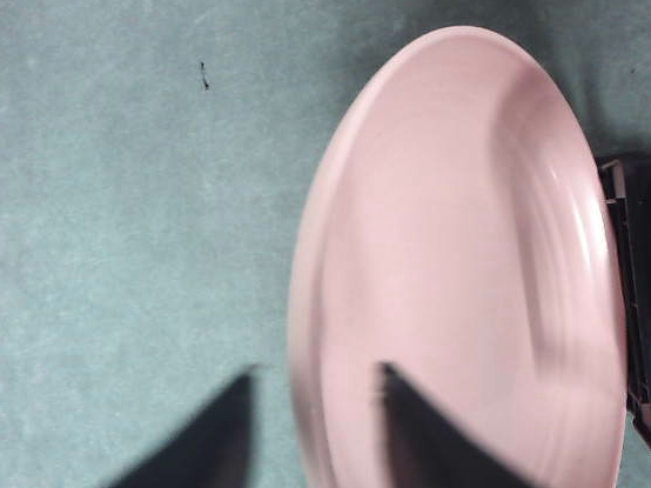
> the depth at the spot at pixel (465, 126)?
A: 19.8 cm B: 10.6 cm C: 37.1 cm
A: 19.8 cm
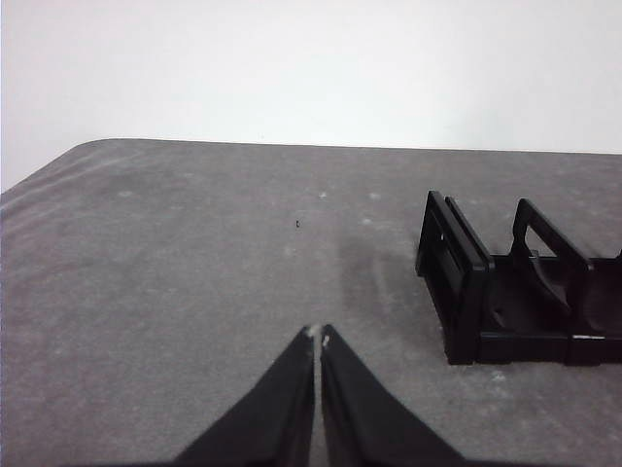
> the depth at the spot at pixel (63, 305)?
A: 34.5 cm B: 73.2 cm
A: 34.5 cm
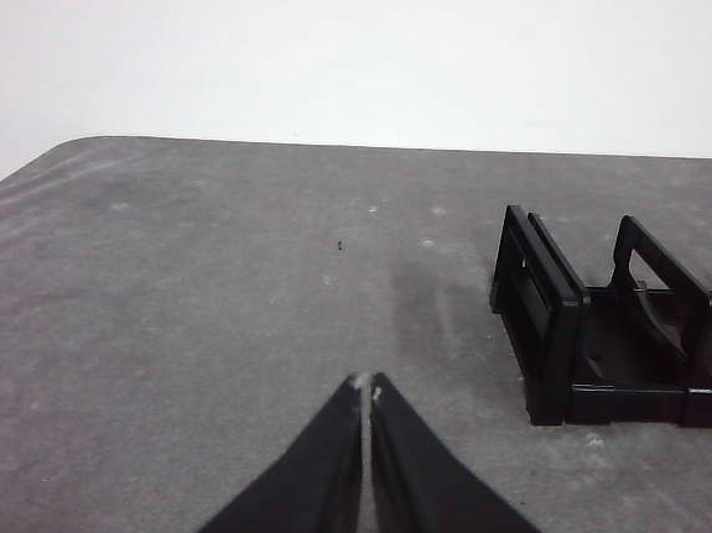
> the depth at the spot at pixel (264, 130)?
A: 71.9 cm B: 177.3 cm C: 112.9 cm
A: 71.9 cm
